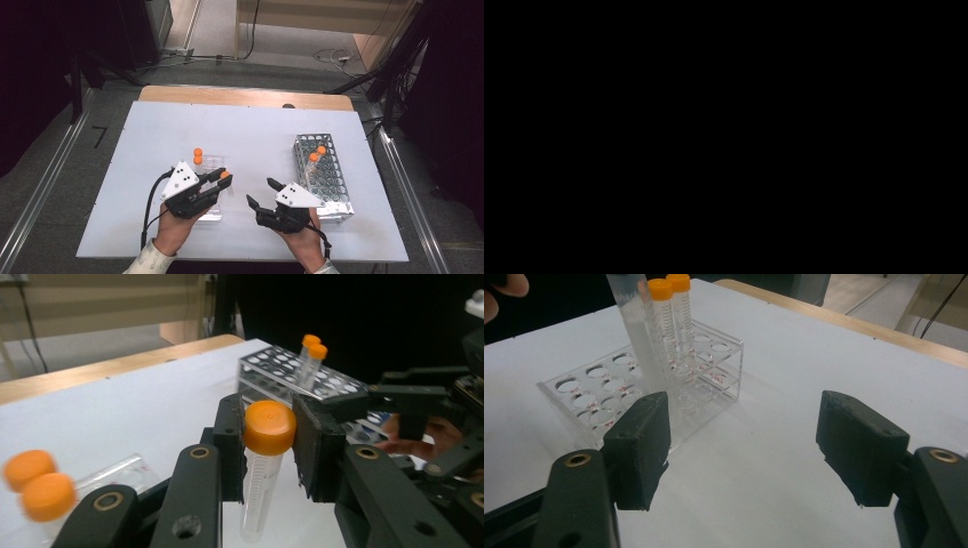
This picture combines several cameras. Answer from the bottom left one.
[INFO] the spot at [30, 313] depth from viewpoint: 1175 mm
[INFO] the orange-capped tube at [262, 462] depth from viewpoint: 102 mm
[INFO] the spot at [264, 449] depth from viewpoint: 94 mm
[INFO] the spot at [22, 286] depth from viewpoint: 1122 mm
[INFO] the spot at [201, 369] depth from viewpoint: 492 mm
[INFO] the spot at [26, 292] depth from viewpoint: 1137 mm
